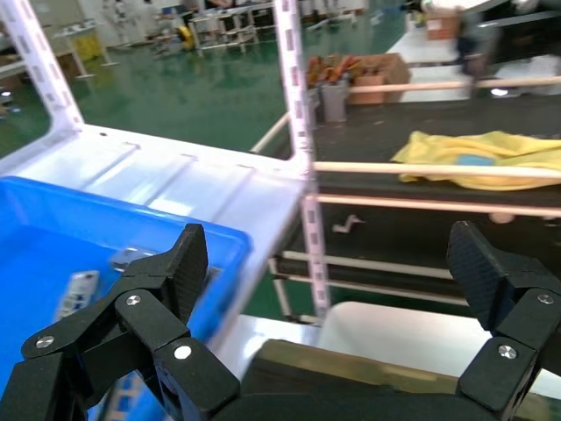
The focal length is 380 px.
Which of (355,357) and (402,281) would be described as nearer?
(355,357)

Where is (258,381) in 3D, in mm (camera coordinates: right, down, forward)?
(-36, 282, 625)

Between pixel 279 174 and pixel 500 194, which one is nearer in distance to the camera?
pixel 279 174

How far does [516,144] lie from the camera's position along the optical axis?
1052mm

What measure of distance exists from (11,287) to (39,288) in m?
0.032

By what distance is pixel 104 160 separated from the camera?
2.243 feet

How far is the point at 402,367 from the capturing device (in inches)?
23.93

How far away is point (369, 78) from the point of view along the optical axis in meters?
1.587

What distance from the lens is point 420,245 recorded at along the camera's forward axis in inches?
55.66

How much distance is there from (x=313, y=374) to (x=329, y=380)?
28 millimetres

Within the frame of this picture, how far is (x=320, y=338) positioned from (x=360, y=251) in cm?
76.2

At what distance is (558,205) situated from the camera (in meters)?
0.929

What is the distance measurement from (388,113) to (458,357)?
1.086 m

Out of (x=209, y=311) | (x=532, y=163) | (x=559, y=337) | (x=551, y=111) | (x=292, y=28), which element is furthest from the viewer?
(x=551, y=111)

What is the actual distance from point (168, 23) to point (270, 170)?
6.499m

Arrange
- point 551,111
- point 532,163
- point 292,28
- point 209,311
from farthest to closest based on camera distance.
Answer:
1. point 551,111
2. point 532,163
3. point 292,28
4. point 209,311

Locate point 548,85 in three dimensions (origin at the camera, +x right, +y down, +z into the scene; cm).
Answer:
(106.1, -49.7, 144.2)

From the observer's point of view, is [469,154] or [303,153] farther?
[469,154]

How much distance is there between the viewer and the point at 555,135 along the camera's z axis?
1148mm

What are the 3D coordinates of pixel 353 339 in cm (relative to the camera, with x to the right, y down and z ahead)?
(13.7, 24.2, 70.1)

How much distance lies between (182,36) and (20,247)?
642.8 centimetres

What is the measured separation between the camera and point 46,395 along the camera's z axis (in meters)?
0.079

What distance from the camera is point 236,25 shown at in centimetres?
592.3
